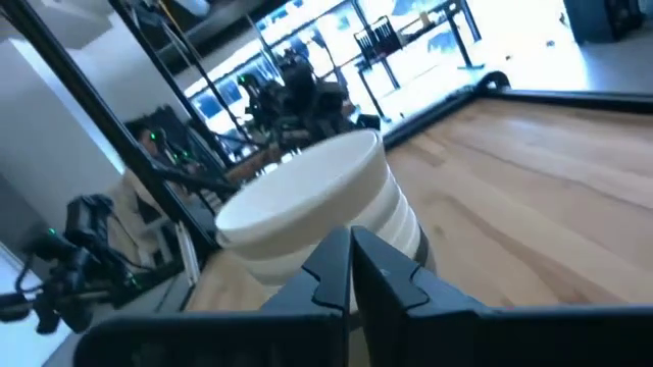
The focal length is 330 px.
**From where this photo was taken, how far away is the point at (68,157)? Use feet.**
9.9 feet from the camera.

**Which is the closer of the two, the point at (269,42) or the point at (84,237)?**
The point at (84,237) is closer to the camera.

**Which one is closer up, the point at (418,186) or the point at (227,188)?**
The point at (418,186) is closer.

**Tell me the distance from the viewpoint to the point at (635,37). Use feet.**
It's 8.8 feet away.

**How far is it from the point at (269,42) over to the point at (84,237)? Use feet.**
It comes to 10.7 feet.

